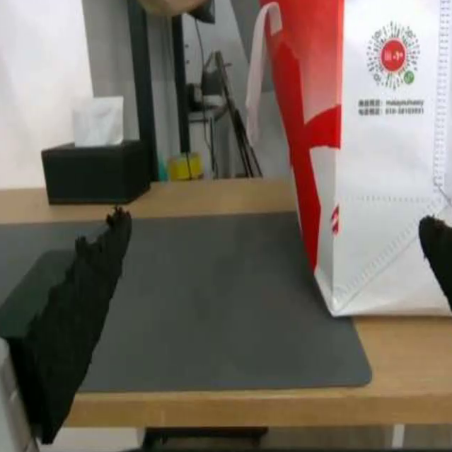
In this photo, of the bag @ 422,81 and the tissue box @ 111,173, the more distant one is the tissue box.
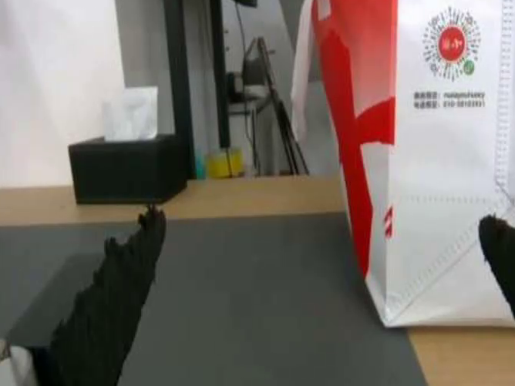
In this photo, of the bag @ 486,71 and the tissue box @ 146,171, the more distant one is the tissue box.
